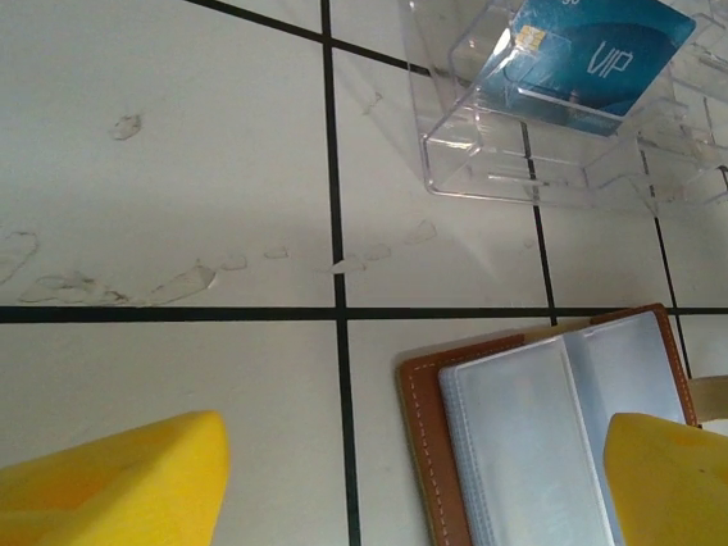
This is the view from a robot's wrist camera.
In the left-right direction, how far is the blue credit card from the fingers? right: 6.5 cm
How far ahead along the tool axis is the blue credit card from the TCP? 12.8 cm
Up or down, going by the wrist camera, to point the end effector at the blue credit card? up
